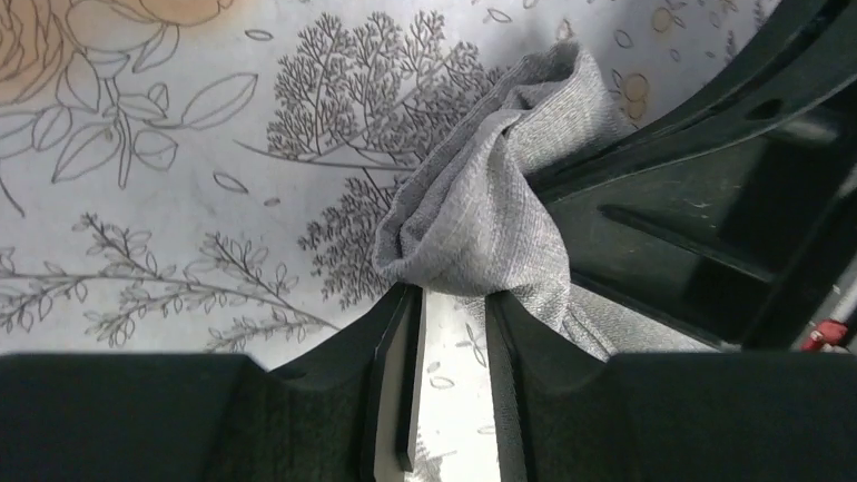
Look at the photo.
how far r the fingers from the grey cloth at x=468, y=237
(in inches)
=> 1.3in
